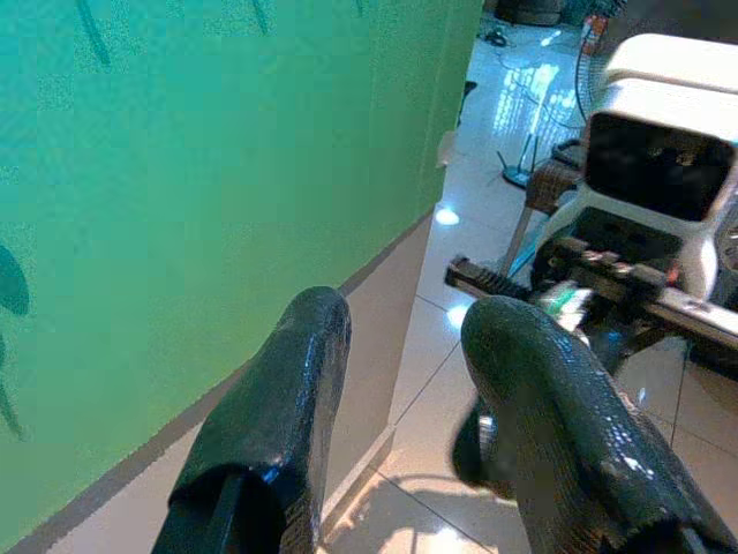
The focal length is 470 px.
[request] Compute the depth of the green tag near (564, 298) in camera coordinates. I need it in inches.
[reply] 6.3
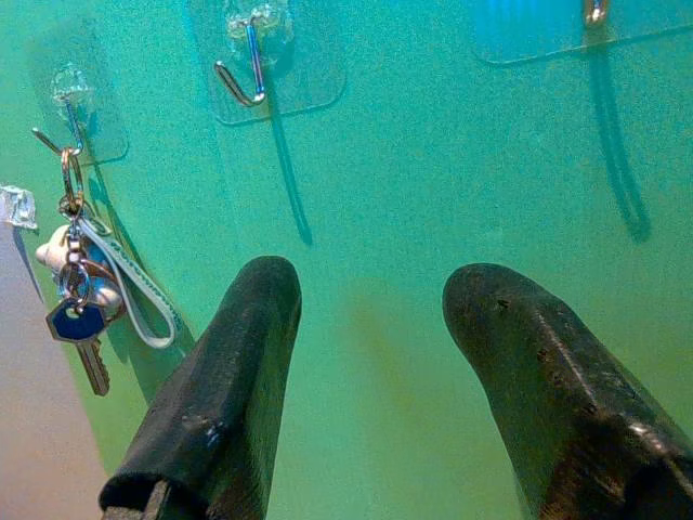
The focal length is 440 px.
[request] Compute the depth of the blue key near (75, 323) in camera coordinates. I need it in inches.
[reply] 7.2
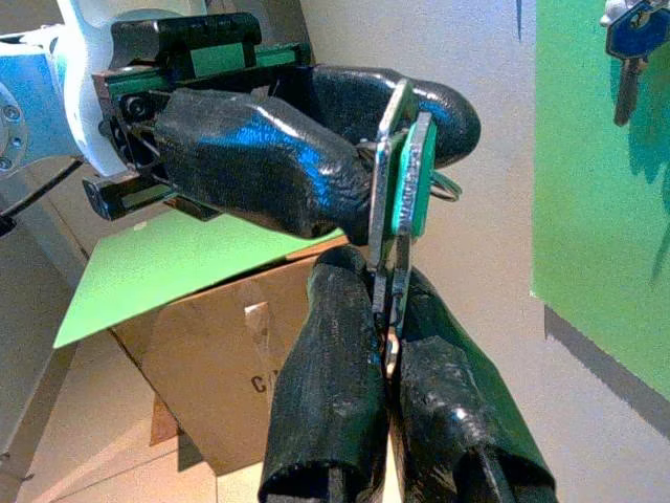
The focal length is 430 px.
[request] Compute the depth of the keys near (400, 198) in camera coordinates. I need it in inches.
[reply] 2.6
